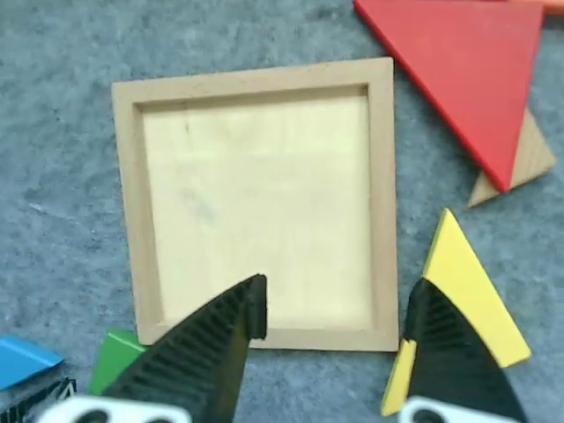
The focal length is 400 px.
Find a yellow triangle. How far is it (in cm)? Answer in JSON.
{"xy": [455, 270], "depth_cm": 16.2}
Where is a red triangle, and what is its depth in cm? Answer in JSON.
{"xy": [467, 52], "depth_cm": 15.1}
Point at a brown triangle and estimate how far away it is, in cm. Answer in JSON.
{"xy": [535, 159], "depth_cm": 14.9}
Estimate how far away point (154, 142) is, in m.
0.183
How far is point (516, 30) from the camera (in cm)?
14.8
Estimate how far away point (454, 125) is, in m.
0.150
